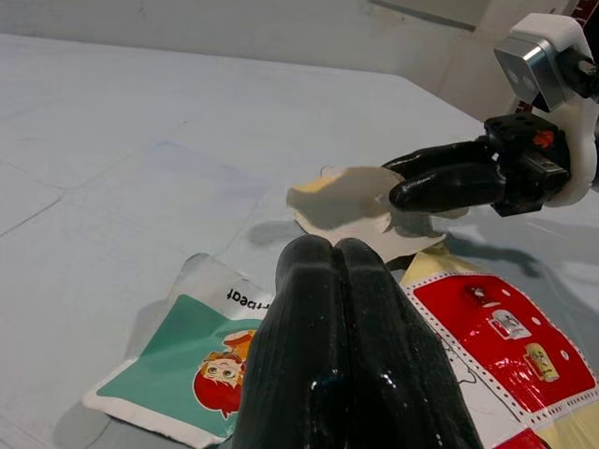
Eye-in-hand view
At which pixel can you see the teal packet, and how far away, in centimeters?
(179, 369), 15 centimetres

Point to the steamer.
I can't see the steamer here.

